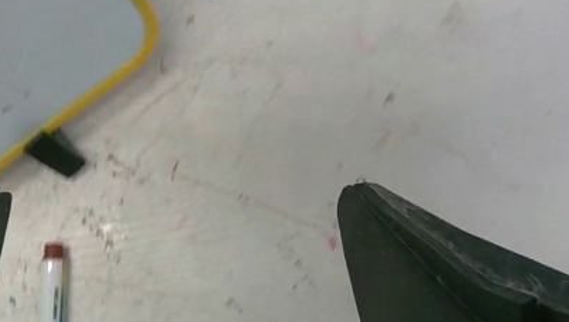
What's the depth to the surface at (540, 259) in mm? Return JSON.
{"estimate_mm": 291}
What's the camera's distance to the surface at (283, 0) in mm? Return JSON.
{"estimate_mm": 313}
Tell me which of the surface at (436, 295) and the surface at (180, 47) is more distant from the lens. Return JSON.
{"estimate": "surface at (180, 47)"}
